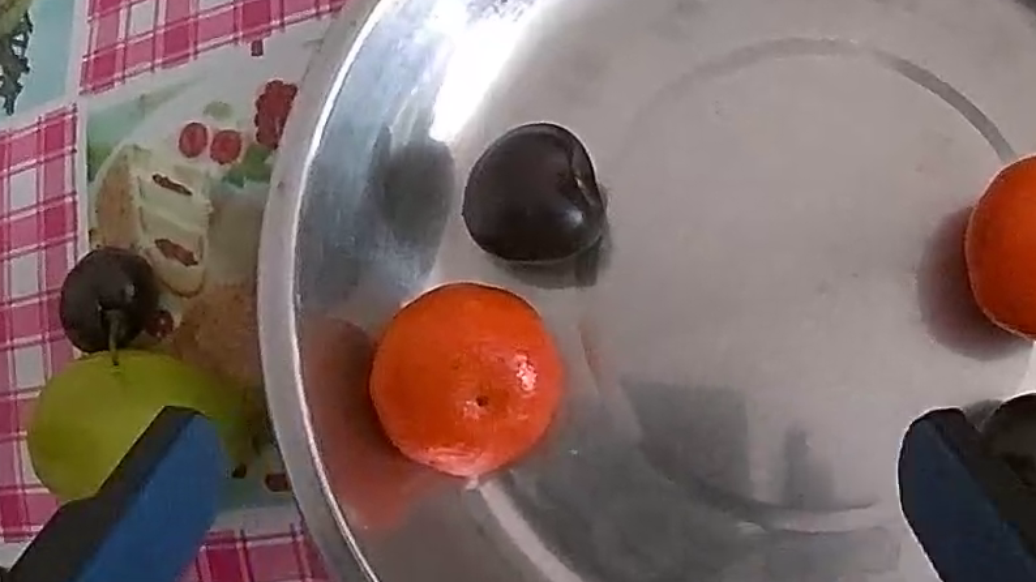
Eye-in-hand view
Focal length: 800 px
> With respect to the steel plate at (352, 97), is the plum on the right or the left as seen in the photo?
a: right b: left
a: right
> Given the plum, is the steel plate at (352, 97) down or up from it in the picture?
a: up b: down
a: up
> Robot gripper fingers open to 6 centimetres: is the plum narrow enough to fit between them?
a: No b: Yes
b: Yes
